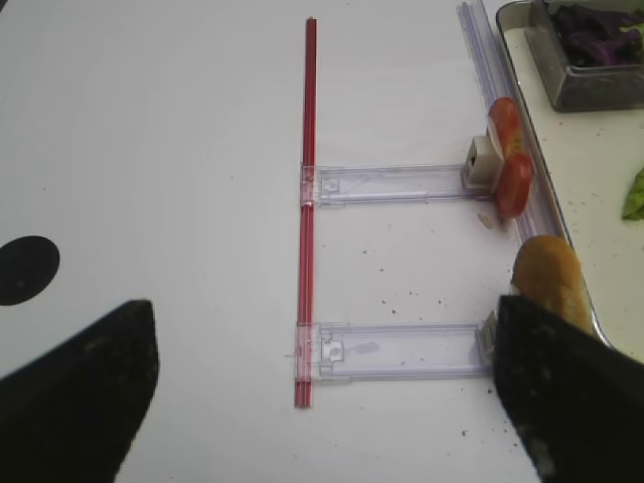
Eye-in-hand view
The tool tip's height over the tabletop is 8.3 inches.
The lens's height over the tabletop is 12.9 inches.
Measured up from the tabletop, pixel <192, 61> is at 0.0 inches.
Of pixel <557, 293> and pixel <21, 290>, pixel <557, 293> is higher.
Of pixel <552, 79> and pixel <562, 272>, pixel <552, 79> is lower.
